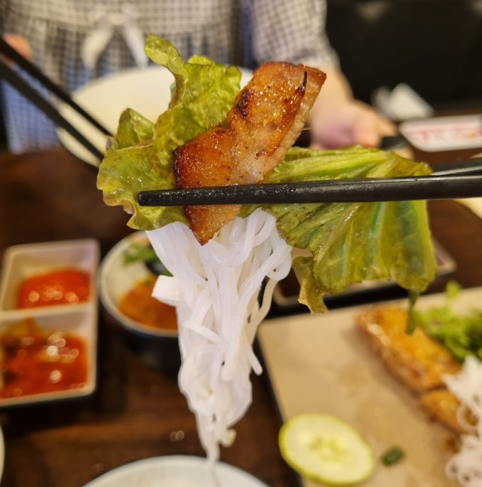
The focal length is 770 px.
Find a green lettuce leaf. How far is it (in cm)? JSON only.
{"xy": [300, 225], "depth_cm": 34.7}
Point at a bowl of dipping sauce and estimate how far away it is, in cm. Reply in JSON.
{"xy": [139, 303], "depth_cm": 51.3}
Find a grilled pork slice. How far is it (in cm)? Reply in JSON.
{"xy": [248, 139], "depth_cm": 33.3}
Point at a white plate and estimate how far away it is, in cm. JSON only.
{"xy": [115, 101], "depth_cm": 63.7}
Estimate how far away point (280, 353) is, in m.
0.502
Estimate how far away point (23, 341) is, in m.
0.493
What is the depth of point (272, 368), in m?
0.489
